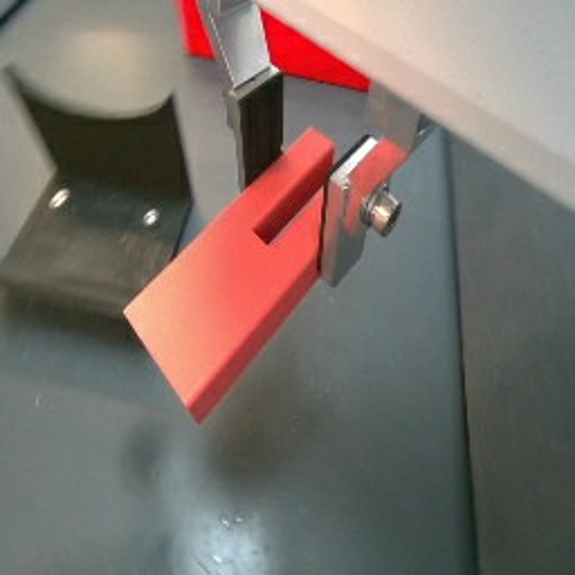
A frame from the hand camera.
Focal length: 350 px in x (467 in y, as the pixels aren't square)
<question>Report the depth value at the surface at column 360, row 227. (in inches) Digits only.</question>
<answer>4.9</answer>
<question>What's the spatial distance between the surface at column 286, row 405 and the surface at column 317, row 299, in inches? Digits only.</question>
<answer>2.5</answer>
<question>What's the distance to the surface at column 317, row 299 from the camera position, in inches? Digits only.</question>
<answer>9.8</answer>
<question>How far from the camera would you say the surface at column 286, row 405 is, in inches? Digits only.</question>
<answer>8.5</answer>
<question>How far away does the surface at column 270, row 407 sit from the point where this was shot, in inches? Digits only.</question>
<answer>8.5</answer>
